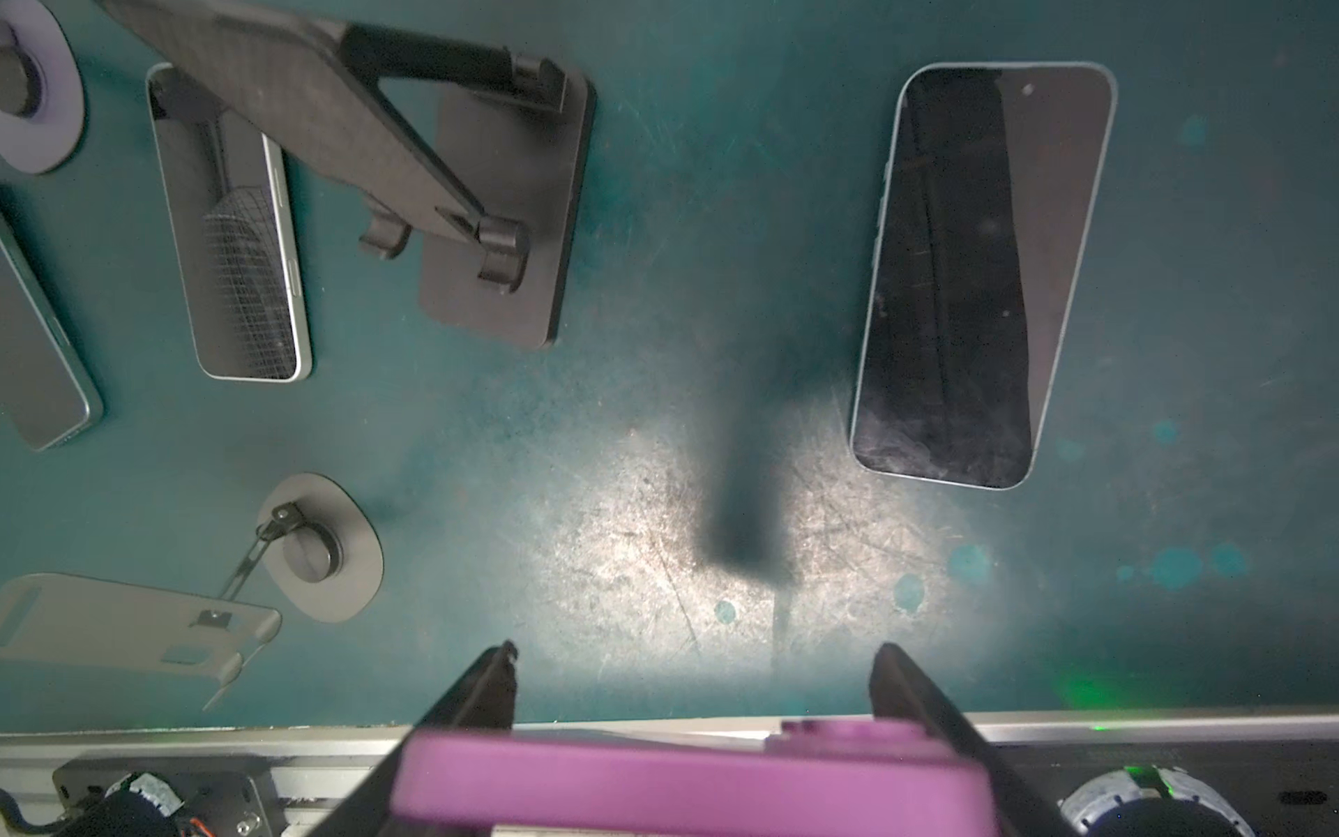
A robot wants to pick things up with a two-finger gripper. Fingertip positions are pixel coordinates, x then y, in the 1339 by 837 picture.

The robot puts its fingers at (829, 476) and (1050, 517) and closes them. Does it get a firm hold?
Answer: No

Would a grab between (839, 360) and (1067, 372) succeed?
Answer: Yes

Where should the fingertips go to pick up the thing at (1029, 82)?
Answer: [[847, 280], [1091, 299]]

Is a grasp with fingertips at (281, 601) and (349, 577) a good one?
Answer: No

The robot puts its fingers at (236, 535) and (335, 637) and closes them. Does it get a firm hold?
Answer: No

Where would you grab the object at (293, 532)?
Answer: [[282, 564], [331, 514]]

